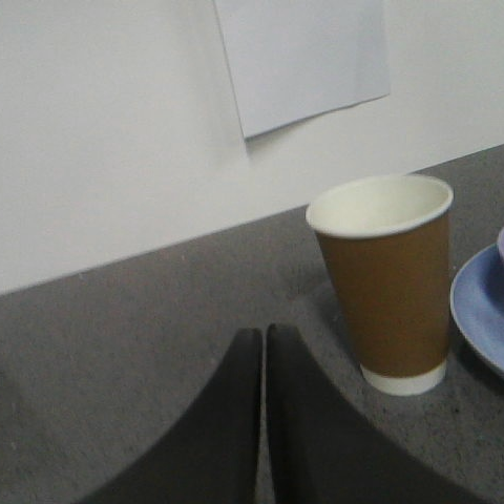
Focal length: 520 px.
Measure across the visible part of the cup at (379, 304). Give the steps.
Actual size ≈ 13.9 cm
Edges: (379, 176), (379, 391)
Apparent size = 391 − 176 = 215 px
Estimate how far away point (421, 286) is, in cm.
30.3
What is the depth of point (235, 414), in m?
0.081
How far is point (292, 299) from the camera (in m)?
0.452
